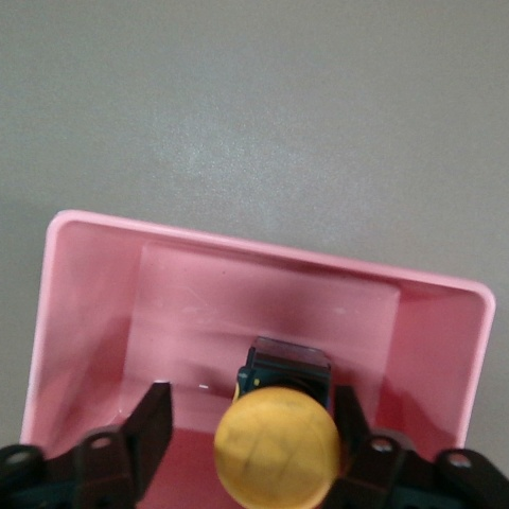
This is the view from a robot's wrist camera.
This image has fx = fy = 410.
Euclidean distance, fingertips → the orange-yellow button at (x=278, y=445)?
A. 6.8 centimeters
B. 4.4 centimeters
B
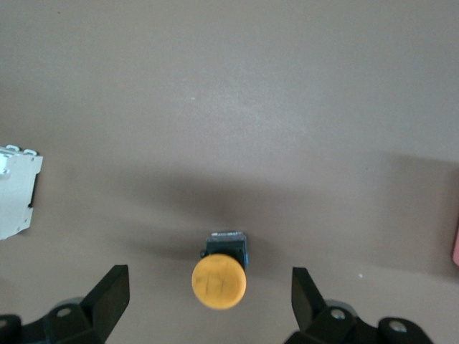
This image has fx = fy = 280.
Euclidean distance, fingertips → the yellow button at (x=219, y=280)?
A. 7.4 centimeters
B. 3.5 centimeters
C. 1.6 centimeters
B
